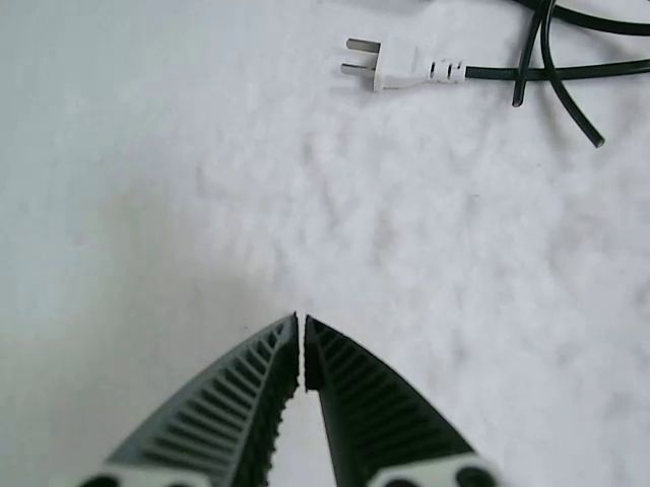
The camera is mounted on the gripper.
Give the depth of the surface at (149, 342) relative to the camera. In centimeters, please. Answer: 19.0
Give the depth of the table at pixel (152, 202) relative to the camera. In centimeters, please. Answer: 20.8
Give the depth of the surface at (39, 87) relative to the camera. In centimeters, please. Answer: 24.0
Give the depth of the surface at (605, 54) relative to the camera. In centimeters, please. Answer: 18.7
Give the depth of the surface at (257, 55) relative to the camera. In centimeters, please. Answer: 22.0
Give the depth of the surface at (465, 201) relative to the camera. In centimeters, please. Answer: 18.2
